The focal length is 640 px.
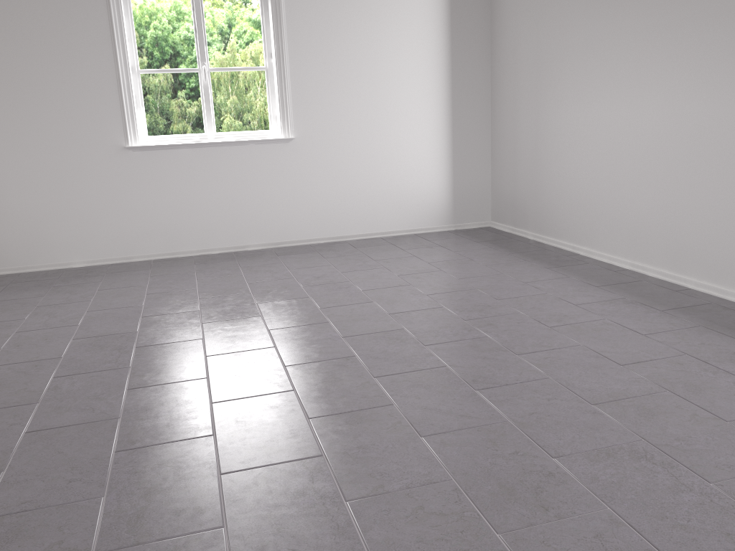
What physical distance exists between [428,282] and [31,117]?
302cm

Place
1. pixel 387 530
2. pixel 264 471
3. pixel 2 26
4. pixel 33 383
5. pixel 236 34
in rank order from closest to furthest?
pixel 387 530, pixel 264 471, pixel 33 383, pixel 2 26, pixel 236 34

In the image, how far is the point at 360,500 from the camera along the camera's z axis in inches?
64.8

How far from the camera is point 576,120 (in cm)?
426

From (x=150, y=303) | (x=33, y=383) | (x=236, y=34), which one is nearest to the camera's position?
(x=33, y=383)

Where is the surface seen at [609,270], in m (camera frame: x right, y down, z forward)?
(1.47, -0.03, 3.89)

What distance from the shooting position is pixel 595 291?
11.3 feet

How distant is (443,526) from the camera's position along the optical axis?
5.00 feet

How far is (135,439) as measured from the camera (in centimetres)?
203

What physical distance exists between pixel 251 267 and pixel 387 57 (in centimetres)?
204

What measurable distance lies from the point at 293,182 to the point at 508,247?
175cm

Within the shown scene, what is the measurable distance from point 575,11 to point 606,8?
0.32m

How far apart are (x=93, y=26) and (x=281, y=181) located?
1.68m

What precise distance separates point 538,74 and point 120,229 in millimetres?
3297

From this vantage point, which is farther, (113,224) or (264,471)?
(113,224)

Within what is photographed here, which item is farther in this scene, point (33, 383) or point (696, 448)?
point (33, 383)

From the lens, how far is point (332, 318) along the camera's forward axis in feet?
10.4

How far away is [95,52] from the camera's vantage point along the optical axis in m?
4.48

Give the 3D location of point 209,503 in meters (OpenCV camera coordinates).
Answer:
(-0.41, 0.60, 1.67)

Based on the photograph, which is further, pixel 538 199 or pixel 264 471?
pixel 538 199

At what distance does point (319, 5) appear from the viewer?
4832mm

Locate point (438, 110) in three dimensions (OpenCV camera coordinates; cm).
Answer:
(59, -136, 527)

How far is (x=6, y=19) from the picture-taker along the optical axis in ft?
14.1
